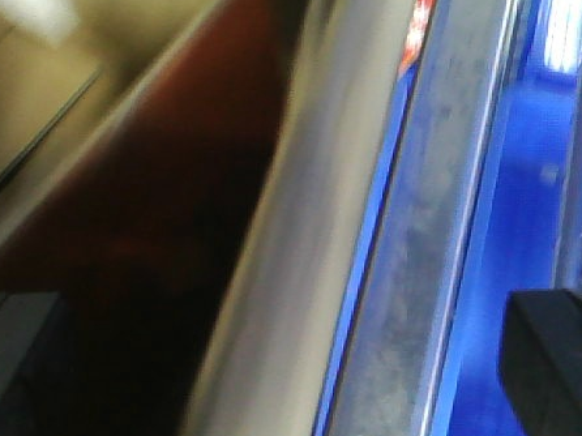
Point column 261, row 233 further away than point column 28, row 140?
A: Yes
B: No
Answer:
B
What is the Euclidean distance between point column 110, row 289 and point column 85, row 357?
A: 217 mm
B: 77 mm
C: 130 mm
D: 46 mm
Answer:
D
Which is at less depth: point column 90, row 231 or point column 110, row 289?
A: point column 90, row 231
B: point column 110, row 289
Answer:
A
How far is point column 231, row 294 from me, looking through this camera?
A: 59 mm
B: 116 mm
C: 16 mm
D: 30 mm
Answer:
B
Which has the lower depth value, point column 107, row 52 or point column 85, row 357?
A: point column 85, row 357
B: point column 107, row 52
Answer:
A
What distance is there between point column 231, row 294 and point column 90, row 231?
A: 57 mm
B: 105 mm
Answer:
B
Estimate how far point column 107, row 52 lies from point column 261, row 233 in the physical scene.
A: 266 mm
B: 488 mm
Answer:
A
